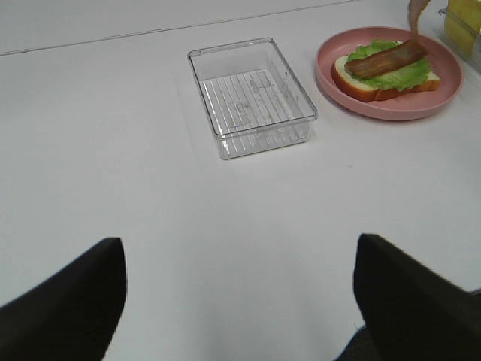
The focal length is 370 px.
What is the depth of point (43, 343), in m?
0.072
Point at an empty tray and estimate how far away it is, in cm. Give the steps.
Pixel: (252, 98)
Opposite edges: (206, 110), (297, 80)
Size in the image = √((297 − 206)² + (110 − 80)²) = 96 px
Real size ≈ 13.4 cm
Depth = focal length × real size ÷ size in the image = 370 × 13.4 ÷ 96 = 51.6 cm
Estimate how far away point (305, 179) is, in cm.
45.2
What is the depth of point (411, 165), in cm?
46.3
